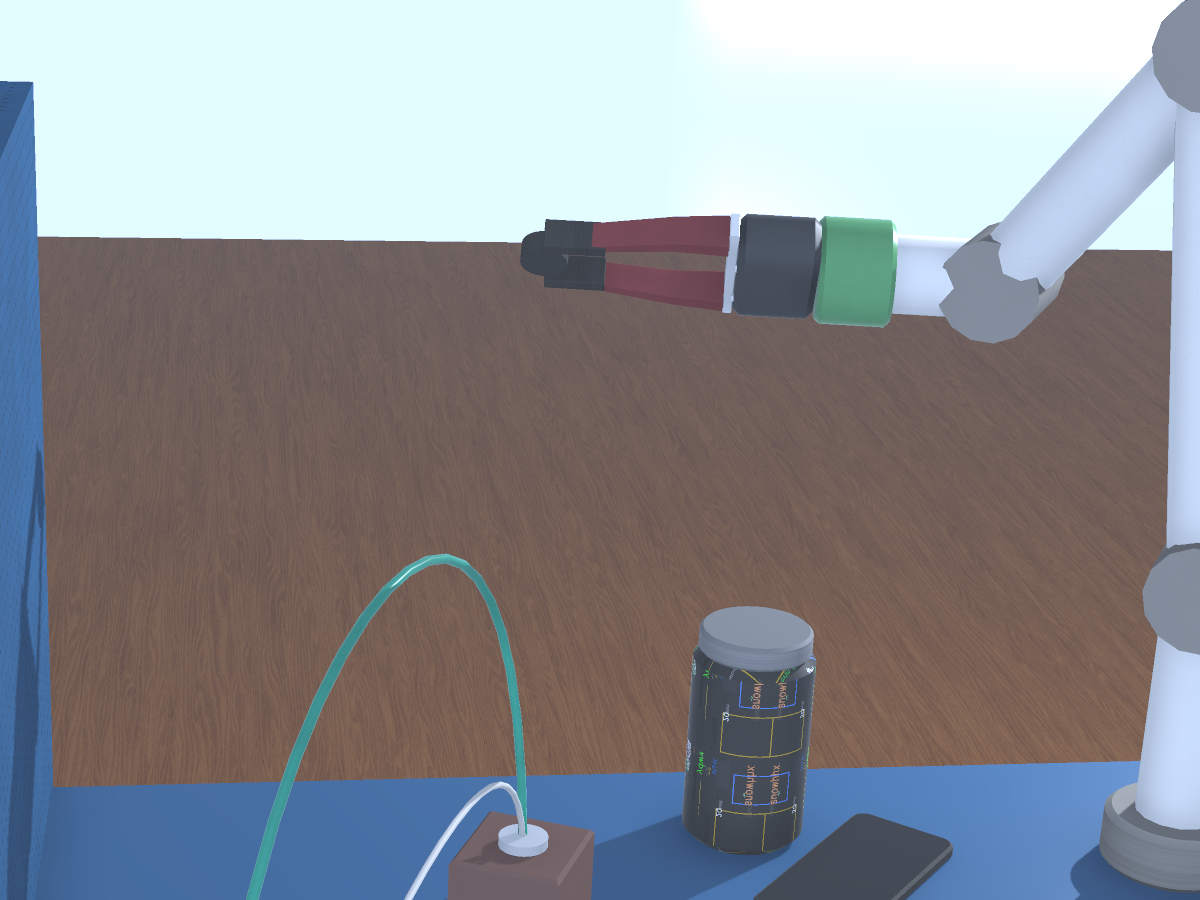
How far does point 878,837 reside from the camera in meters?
1.432

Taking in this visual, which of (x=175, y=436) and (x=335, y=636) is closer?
(x=335, y=636)

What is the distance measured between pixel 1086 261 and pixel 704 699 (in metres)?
4.770

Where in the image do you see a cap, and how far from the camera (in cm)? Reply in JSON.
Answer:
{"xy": [539, 258], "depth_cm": 148.5}

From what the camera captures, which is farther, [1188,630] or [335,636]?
[335,636]

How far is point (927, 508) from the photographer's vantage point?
4150mm

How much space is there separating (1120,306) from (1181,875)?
430.2 centimetres

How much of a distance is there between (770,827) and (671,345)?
3.673 m

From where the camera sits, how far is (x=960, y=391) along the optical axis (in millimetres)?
4837

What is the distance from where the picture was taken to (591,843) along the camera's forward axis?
46.17 inches

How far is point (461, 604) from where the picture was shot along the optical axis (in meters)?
3.628

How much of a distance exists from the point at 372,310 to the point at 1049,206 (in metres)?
3.882

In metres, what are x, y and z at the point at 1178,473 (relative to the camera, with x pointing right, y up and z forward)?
(0.334, -0.014, 1.349)

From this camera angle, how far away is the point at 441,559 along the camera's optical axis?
3.436 ft

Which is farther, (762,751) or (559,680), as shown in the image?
(559,680)

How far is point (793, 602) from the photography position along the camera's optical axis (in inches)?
145.79

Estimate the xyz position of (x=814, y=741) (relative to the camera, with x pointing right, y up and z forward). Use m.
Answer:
(0.296, -0.403, 3.228)

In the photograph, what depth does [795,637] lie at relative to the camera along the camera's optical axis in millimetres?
1392
